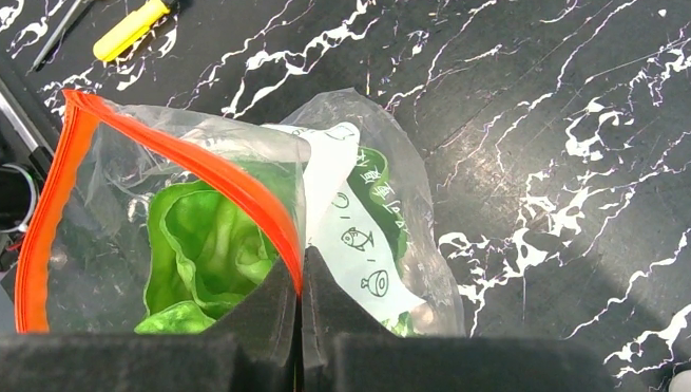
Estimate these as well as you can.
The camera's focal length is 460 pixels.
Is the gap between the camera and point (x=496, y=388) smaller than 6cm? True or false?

True.

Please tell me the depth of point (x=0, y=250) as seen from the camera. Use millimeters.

About 429mm.

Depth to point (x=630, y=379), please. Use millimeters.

About 329mm.

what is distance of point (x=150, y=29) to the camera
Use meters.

About 0.401m.

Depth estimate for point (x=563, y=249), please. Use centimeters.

About 33.7cm.

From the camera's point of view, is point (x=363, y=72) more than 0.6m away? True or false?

False.

